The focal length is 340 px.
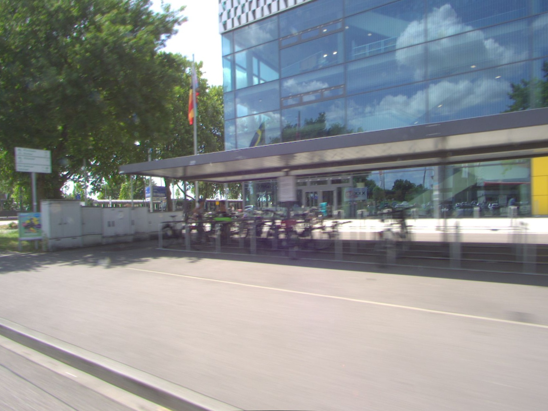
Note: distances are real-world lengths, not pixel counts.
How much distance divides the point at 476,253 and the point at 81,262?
32.5ft

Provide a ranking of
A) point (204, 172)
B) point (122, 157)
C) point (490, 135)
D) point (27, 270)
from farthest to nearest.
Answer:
point (122, 157) > point (204, 172) > point (27, 270) > point (490, 135)

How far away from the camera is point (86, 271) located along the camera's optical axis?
7.42 meters

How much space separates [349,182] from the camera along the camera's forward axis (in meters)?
24.1

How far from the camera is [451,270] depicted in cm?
662

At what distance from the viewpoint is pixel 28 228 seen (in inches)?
440

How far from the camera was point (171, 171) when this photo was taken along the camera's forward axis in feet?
34.9

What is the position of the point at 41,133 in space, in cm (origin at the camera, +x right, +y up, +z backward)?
(-888, 264, -1284)

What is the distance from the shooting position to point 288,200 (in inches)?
403

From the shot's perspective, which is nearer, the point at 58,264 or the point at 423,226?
the point at 58,264

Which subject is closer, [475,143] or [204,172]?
[475,143]

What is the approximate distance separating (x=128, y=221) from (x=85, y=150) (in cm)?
376

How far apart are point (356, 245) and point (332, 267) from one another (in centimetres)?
336

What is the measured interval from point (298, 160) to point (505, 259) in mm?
5190

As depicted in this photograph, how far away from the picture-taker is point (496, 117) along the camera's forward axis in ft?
18.1

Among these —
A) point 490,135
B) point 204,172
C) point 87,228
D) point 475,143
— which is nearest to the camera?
point 490,135

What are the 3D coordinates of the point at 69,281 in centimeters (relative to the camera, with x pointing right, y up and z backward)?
(-396, -141, -647)

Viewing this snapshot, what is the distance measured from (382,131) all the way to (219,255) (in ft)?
17.5

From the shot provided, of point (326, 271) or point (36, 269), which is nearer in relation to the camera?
point (326, 271)

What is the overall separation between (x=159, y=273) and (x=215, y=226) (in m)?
4.25

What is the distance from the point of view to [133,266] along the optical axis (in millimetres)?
7828

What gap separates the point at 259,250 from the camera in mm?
9243

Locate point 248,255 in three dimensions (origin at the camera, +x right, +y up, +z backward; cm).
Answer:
(-68, -130, -903)
